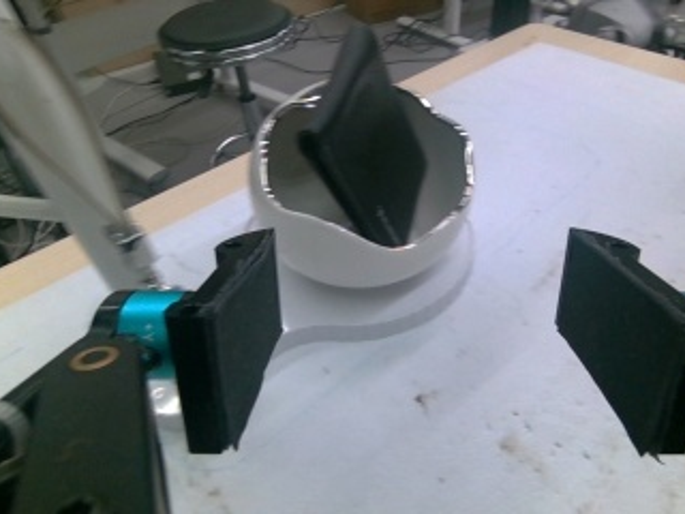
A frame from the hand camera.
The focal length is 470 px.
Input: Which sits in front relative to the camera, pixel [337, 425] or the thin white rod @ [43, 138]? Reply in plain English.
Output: Pretty sure it's the thin white rod @ [43, 138].
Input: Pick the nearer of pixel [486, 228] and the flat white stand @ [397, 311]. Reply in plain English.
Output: The flat white stand @ [397, 311] is closer to the camera.
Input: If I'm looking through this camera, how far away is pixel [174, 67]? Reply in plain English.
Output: It's roughly 206.1 cm from the lens.
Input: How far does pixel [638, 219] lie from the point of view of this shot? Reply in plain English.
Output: 34.2 cm from the camera.
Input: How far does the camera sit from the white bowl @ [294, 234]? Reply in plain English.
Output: Depth: 25.1 cm.
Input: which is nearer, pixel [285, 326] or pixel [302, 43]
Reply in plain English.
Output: Pretty sure it's pixel [285, 326].
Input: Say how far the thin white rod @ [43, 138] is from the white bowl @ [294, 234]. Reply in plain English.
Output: Close to 11.8 cm.
